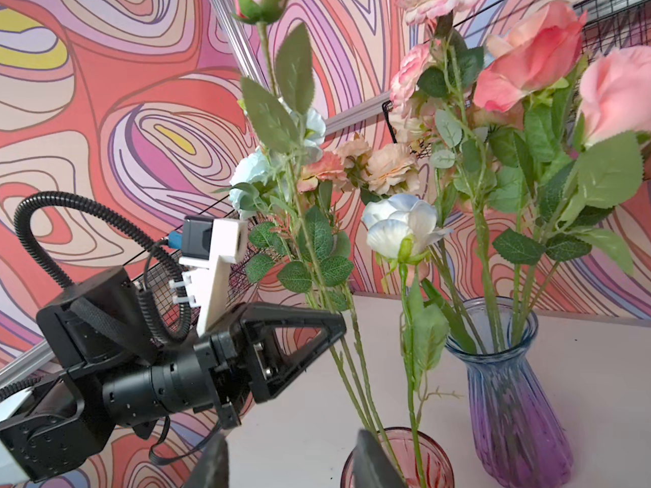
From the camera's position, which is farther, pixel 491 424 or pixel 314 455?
pixel 314 455

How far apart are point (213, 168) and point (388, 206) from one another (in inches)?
23.40

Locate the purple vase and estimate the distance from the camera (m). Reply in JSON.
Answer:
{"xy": [514, 426], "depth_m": 0.414}

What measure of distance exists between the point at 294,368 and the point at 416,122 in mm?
300

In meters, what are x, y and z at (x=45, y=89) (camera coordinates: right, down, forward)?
(-0.518, -0.267, 0.576)

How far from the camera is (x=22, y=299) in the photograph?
540 millimetres

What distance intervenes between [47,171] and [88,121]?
0.120 metres

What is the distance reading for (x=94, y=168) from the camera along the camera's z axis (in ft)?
2.057

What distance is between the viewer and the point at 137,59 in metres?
0.690

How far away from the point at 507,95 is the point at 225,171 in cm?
65.0

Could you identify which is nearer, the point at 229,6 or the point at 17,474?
the point at 17,474

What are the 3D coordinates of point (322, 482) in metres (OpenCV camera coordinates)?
(-0.008, 0.373, 0.555)

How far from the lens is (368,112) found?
73.4 centimetres

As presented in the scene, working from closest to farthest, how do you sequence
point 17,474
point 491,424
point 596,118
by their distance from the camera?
1. point 596,118
2. point 17,474
3. point 491,424

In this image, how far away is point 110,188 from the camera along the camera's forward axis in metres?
0.645

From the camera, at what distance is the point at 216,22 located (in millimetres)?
823

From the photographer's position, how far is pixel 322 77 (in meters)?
0.785

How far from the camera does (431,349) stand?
0.314 meters
